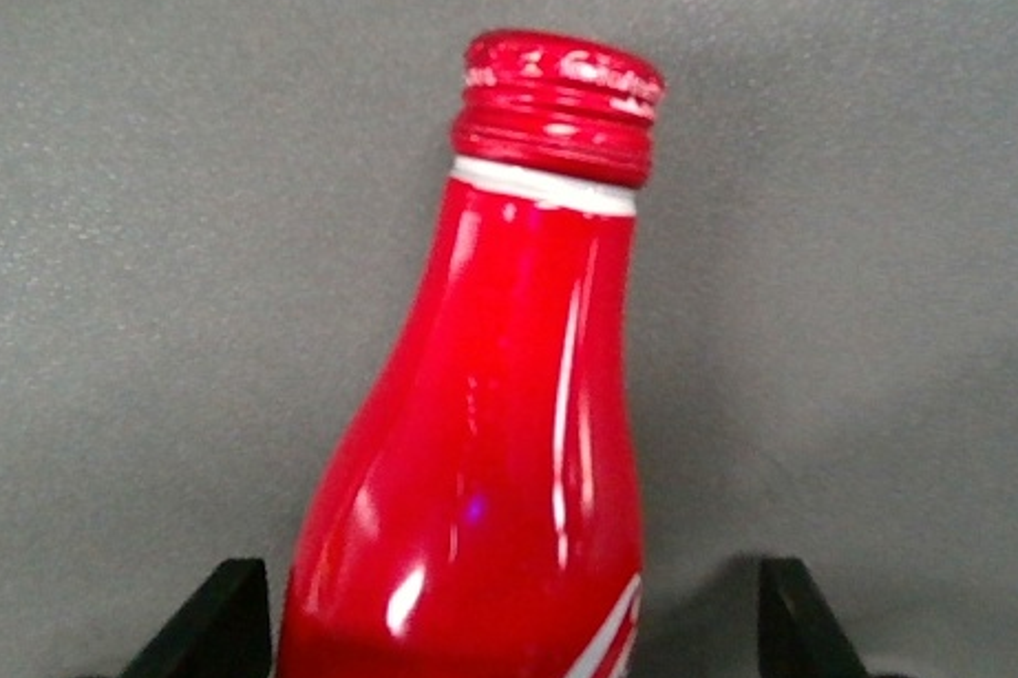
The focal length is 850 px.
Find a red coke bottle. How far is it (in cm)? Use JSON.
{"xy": [469, 528], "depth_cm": 11.2}
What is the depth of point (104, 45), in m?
0.143
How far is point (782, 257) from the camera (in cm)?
14.8
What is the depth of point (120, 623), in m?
0.153
